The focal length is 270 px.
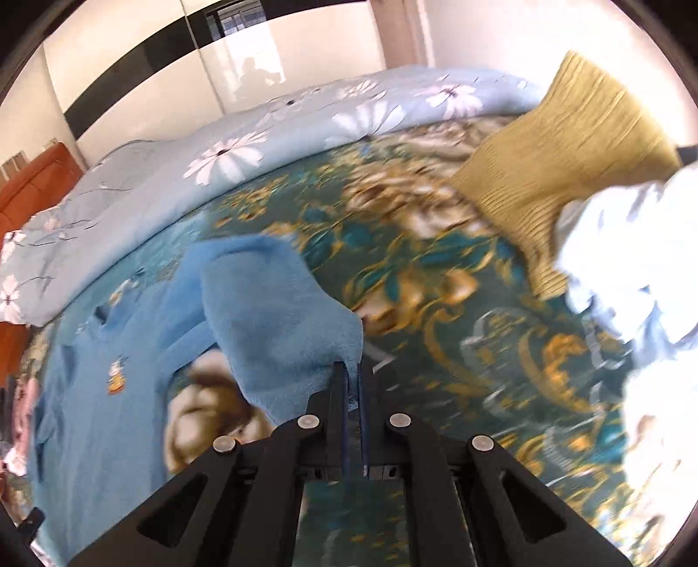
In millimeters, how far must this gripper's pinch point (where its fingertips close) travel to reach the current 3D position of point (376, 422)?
51

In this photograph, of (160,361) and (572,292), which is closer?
(572,292)

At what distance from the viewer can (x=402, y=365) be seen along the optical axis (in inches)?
6.78

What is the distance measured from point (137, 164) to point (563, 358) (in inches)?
59.11

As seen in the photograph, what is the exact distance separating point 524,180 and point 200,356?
1.139ft

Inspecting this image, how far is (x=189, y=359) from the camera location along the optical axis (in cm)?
22.0

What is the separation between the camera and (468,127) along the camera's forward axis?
389mm

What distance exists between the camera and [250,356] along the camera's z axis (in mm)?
150

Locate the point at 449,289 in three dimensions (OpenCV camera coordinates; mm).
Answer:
(79, -9, 198)

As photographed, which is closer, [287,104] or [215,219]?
[215,219]

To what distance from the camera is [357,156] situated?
385 millimetres

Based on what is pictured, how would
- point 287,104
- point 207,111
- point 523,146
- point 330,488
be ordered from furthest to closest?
point 207,111
point 287,104
point 523,146
point 330,488

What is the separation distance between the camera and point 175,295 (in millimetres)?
244

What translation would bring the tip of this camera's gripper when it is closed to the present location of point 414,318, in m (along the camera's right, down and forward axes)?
(0.047, -0.024, 0.062)

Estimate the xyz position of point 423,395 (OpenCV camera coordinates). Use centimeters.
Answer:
(4.7, 5.9, 15.6)

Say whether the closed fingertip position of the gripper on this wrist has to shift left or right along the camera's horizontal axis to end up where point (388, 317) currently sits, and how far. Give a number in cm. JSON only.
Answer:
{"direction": "right", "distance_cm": 2.9}

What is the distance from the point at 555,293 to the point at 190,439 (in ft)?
1.026

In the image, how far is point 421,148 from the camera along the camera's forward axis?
35.9 centimetres

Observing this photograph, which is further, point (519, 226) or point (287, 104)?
point (287, 104)

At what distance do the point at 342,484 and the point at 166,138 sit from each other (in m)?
1.880

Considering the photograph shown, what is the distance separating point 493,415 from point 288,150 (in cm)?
46.4

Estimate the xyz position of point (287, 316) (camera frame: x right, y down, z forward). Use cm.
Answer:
(-3.7, 1.0, 16.4)

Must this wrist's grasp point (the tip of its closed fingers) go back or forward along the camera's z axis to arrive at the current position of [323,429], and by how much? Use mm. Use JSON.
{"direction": "back", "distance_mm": 53}

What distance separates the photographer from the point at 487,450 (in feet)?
0.197

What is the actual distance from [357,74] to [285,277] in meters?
1.695

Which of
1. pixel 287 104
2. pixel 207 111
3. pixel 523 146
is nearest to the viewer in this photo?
pixel 523 146

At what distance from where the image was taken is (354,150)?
405 millimetres
